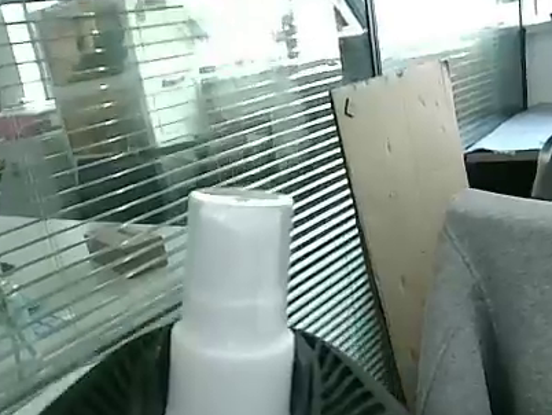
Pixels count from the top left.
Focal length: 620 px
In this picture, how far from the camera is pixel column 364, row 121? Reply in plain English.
From the lens, pixel column 364, row 121 is about 112 cm away.
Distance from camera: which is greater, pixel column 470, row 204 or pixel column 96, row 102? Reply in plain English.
Of the pair pixel column 470, row 204 and pixel column 96, row 102, the one farther out is pixel column 96, row 102.
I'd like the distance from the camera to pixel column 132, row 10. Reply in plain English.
Pixel column 132, row 10 lies at roughly 84 cm from the camera.
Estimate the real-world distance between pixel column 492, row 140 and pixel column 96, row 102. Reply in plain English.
Pixel column 492, row 140 and pixel column 96, row 102 are 108 cm apart.
